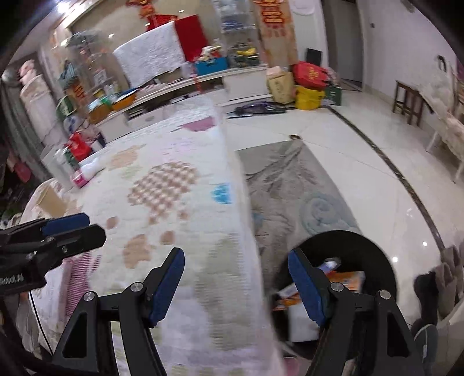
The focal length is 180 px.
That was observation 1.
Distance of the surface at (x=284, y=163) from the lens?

Approx. 103.0 centimetres

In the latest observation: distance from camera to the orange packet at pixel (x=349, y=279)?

Approx. 26.6 centimetres

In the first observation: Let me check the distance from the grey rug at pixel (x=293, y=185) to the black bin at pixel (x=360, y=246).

Approx. 69.2 centimetres

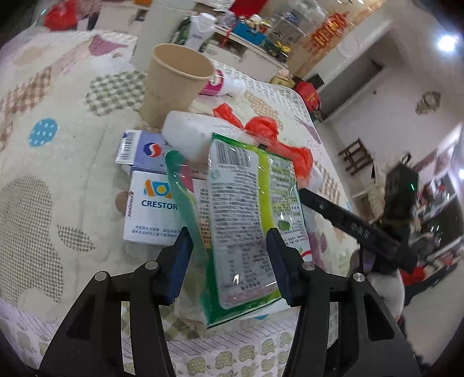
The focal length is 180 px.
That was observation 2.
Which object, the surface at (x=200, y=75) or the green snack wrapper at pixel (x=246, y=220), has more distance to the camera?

The surface at (x=200, y=75)

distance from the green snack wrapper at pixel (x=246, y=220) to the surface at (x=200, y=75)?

Approx. 16.5 centimetres

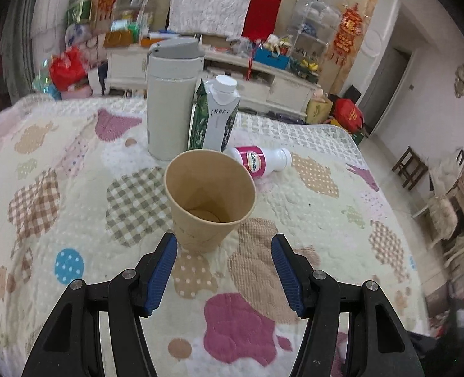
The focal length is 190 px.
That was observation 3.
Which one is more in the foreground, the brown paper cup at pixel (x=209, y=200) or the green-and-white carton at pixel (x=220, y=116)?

The brown paper cup

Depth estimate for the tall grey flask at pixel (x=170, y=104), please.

Approx. 21.1 centimetres

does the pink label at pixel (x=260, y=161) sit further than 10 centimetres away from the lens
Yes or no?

Yes

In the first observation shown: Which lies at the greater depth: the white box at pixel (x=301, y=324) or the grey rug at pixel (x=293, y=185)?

The grey rug

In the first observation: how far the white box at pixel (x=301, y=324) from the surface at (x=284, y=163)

Approx. 91.6 centimetres

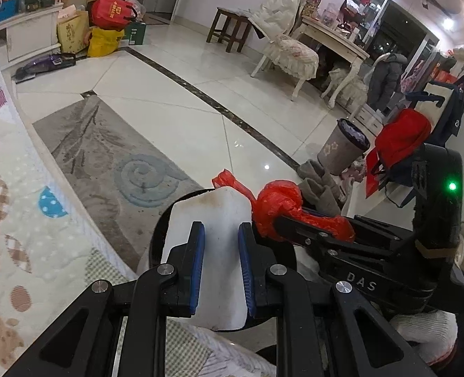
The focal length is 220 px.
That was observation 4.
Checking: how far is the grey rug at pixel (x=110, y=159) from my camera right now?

Approx. 78.0 centimetres

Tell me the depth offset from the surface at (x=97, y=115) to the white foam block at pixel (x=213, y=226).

Approx. -76.8 centimetres

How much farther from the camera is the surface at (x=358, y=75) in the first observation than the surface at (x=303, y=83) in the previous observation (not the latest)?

76.5 centimetres

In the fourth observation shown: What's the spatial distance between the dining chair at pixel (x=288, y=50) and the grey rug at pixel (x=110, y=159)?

Approx. 167.3 centimetres

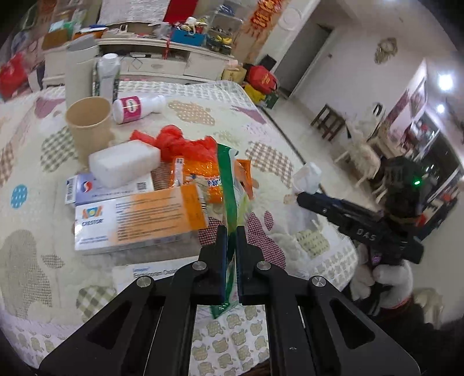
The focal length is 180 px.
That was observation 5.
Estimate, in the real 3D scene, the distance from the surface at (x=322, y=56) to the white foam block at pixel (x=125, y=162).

Approx. 393.2 centimetres

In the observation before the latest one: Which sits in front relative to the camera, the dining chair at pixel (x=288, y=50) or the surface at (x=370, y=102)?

The dining chair at pixel (x=288, y=50)

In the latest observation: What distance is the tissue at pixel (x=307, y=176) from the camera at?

Approx. 20.4 centimetres

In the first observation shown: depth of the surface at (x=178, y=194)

Approx. 25.6 centimetres

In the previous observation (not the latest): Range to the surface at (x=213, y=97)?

Approx. 137.6 centimetres

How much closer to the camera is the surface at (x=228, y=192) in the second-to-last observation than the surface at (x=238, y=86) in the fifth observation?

46.8 centimetres

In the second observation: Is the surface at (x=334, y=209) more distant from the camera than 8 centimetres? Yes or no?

Yes

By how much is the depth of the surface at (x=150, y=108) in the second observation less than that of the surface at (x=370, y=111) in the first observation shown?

126.2 centimetres

